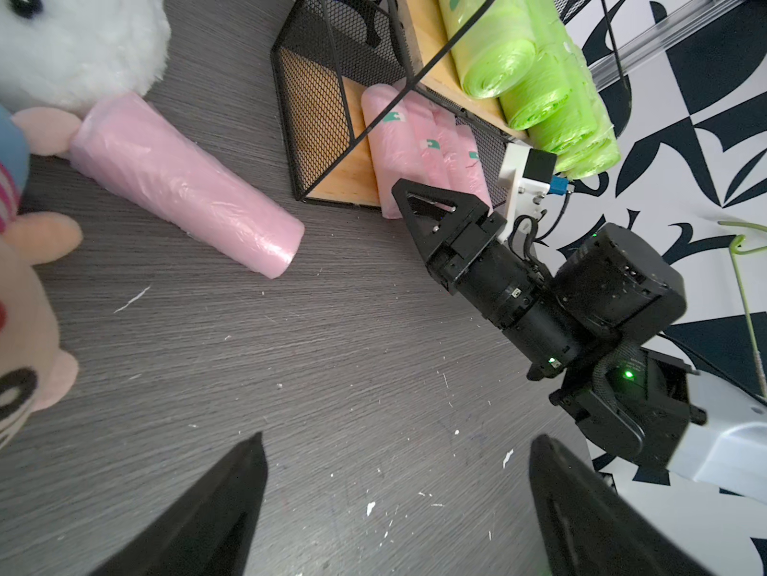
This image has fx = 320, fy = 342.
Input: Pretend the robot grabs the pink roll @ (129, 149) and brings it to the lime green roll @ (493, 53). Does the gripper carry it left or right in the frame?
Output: right
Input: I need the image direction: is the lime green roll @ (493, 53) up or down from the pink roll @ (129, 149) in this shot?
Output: up
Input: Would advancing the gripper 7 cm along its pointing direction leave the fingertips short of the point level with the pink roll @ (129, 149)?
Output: yep
